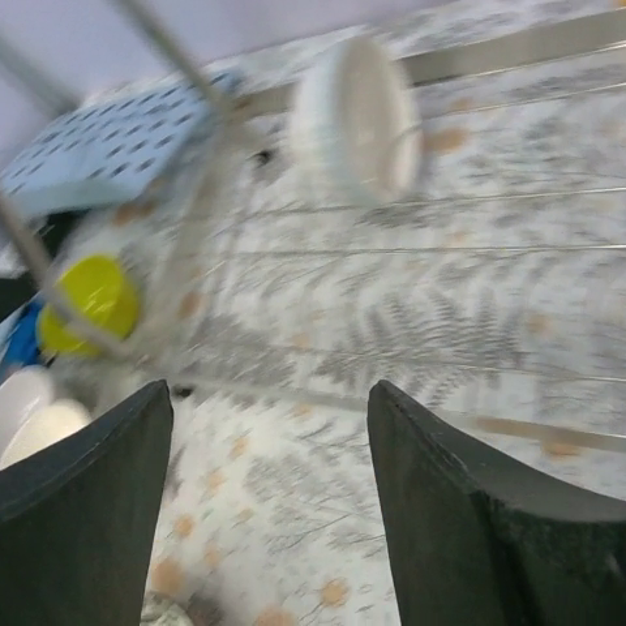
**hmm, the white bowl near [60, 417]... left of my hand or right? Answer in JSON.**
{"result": "left"}

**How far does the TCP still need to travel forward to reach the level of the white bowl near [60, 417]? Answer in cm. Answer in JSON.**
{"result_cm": 15.1}

